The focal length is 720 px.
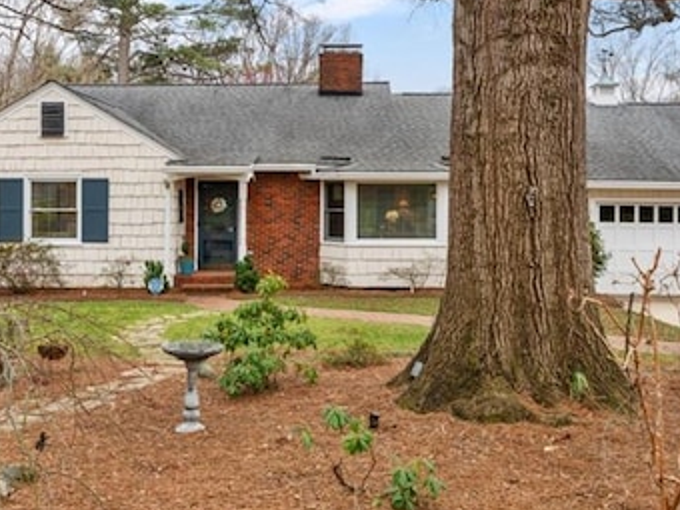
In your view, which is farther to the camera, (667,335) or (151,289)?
(151,289)

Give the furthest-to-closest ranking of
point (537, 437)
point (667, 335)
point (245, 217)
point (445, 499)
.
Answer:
point (245, 217) > point (667, 335) > point (537, 437) > point (445, 499)

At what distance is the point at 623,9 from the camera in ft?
27.0

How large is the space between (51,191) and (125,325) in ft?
17.7

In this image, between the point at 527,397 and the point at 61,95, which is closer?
the point at 527,397

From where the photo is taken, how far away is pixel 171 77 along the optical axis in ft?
84.1

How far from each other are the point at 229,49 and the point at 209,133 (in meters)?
10.2

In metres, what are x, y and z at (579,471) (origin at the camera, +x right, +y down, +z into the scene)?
(1.26, 1.13, 3.89)

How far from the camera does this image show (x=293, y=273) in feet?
50.7

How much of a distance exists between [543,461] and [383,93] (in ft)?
48.6

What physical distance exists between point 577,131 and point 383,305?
28.0 ft

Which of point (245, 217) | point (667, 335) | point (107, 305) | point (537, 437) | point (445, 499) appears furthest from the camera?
point (245, 217)

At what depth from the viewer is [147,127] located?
16255 mm

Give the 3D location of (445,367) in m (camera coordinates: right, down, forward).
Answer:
(0.70, 0.74, 4.87)

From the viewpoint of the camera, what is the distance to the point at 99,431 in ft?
16.4

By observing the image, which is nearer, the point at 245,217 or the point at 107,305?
the point at 107,305

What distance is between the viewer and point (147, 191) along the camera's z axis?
14.4 meters

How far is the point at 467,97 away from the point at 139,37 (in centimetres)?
2150

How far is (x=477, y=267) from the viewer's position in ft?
15.9

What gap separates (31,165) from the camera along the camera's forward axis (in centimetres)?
1441

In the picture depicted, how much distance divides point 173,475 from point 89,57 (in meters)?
24.4

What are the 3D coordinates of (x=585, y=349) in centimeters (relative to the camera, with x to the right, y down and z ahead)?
(163, 62, 484)

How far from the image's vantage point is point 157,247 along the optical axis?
47.3 feet
